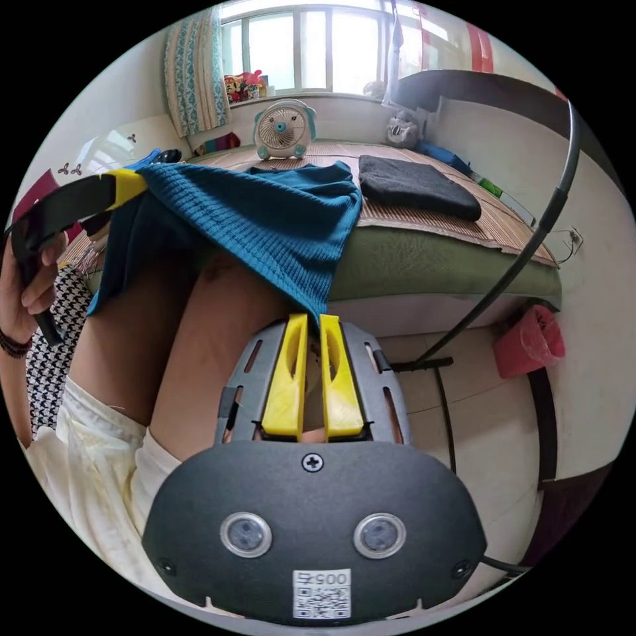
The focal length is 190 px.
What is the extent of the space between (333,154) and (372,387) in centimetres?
112.4

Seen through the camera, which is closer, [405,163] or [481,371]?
[405,163]

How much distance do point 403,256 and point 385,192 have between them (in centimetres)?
16.2

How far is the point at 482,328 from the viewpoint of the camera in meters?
0.808

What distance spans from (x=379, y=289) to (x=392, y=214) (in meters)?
0.175

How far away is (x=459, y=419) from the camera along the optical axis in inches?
22.91

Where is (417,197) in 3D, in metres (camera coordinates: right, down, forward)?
(0.229, -0.294, 0.349)

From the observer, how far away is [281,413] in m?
0.064

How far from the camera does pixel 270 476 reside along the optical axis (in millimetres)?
40

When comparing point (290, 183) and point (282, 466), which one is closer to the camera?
point (282, 466)

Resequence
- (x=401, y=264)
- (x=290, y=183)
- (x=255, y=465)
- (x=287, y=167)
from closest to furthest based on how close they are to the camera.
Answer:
(x=255, y=465) → (x=401, y=264) → (x=290, y=183) → (x=287, y=167)

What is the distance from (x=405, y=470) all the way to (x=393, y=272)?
37.2cm

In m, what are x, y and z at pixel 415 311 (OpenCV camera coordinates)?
(0.342, -0.037, 0.623)

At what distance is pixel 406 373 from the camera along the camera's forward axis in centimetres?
69.9

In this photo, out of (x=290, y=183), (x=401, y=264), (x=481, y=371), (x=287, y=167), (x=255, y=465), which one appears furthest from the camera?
(x=481, y=371)

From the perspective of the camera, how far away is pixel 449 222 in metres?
0.361

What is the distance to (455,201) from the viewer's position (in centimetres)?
34.6

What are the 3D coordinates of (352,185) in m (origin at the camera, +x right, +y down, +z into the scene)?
(0.078, -0.340, 0.390)

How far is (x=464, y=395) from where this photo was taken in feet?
2.081

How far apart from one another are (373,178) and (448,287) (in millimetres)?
332

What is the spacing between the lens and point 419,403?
0.634 m

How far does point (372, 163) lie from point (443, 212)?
29.0 centimetres

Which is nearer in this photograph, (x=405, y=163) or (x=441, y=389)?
(x=405, y=163)
